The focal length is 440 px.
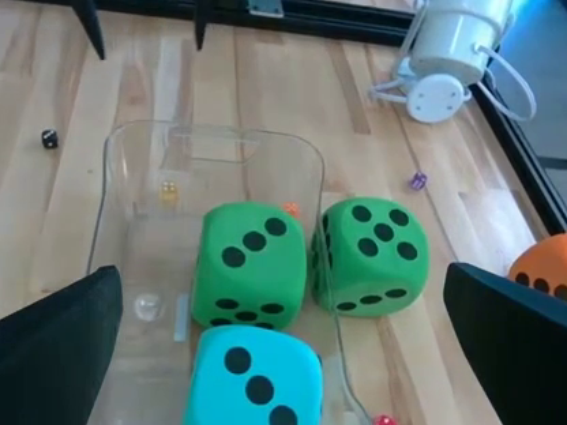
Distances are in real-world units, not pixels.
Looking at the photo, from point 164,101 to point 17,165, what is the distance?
17.6cm

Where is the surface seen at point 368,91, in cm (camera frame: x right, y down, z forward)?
(11.4, -16.3, 61.1)

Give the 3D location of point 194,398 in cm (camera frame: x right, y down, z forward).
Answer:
(-5.1, 10.7, 25.1)

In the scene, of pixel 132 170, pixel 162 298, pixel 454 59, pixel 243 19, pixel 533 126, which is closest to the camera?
pixel 162 298

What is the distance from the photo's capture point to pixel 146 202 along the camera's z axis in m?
0.421

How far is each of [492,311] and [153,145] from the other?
42.4 cm

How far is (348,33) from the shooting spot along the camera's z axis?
2.200 ft

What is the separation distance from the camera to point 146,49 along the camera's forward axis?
0.562m

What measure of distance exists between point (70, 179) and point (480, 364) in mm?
409

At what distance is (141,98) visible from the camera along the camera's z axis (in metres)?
0.505

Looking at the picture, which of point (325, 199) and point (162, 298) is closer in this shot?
point (162, 298)

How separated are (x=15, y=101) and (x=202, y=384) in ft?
1.262

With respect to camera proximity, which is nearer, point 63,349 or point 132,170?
point 63,349

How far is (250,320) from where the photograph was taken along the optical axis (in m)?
0.322

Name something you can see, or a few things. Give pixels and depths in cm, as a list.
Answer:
- green die (250, 267): 30.8 cm
- teal die (252, 391): 25.9 cm

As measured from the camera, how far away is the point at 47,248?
368 millimetres

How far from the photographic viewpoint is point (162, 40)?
581 mm

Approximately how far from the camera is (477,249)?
19.00 inches
